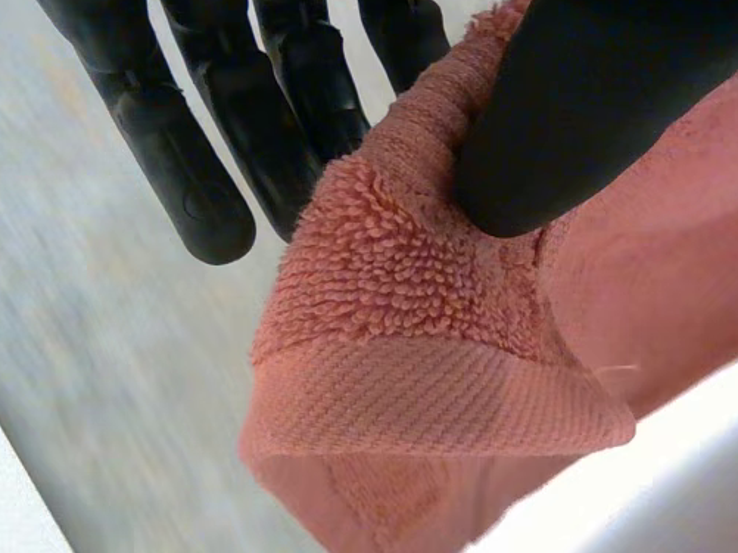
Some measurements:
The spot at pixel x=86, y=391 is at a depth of 595 mm.
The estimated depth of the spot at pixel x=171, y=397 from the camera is 599 mm.
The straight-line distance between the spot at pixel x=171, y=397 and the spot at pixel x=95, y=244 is 177 mm.
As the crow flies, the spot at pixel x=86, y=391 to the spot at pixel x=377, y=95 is 431 mm.
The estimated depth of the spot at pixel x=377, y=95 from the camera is 607 mm.
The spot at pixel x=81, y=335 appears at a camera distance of 595 mm.
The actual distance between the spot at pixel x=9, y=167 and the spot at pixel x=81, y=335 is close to 189 mm.
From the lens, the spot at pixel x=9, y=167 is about 589 mm away.
